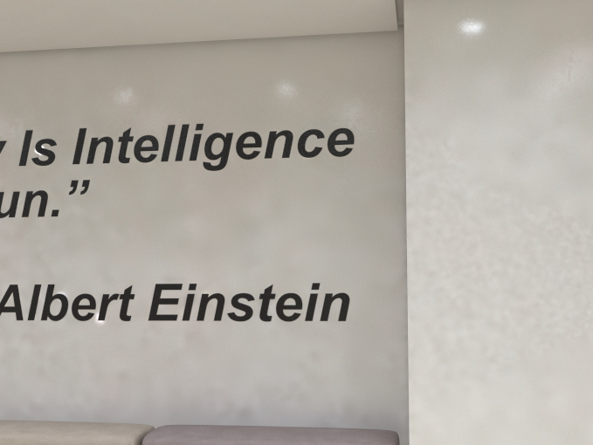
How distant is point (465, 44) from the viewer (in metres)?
5.00

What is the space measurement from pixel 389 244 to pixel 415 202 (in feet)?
2.97

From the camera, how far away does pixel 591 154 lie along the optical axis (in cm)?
484

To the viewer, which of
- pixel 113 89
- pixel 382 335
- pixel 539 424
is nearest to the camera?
pixel 539 424

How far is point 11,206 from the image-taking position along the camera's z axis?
20.9 feet

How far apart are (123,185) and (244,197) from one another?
993 millimetres

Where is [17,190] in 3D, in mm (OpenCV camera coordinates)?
(-2277, -260, 6353)

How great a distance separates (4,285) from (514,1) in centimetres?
445

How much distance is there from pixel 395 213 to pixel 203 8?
2.03 m

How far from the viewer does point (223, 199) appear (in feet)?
19.9

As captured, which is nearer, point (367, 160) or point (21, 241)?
point (367, 160)

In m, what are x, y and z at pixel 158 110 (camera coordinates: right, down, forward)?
(-1.10, -0.89, 6.20)

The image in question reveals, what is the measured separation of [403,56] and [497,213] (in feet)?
5.37

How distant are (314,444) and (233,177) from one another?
2.13 meters

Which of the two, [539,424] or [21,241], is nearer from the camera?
[539,424]

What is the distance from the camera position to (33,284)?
248 inches

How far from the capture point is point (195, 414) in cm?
602

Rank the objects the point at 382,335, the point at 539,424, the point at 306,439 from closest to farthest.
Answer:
1. the point at 539,424
2. the point at 306,439
3. the point at 382,335

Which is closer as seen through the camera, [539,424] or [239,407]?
[539,424]

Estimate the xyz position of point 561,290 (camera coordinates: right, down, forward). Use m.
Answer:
(1.65, 0.42, 4.82)

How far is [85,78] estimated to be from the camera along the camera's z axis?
20.7ft

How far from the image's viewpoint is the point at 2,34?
5.90m

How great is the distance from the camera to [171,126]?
618 centimetres
